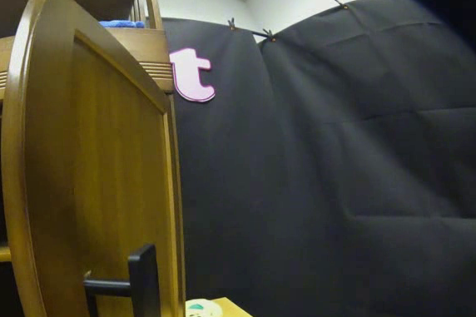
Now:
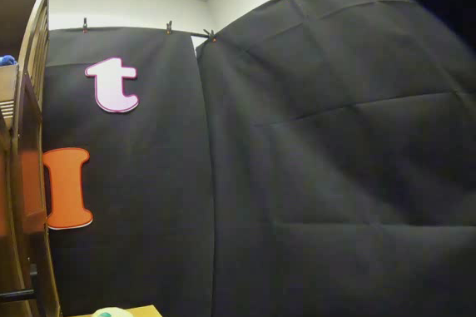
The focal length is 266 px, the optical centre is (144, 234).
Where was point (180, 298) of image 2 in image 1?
[256, 288]
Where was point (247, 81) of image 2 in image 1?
[314, 81]
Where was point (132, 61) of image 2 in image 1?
[204, 53]
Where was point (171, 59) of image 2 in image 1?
[240, 54]
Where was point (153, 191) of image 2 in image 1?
[232, 182]
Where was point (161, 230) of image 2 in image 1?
[238, 220]
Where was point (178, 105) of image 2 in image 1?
[250, 99]
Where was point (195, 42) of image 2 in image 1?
[256, 40]
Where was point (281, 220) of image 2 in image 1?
[354, 213]
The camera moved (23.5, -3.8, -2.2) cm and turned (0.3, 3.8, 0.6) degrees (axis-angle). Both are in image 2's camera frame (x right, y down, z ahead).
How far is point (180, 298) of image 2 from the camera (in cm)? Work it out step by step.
In image 1: (256, 288)
Lens distortion: too large to triangulate
Depth by eye: about 108.8 cm
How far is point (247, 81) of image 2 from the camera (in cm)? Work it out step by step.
In image 1: (314, 81)
Lens distortion: too large to triangulate
Depth by eye: about 81.2 cm
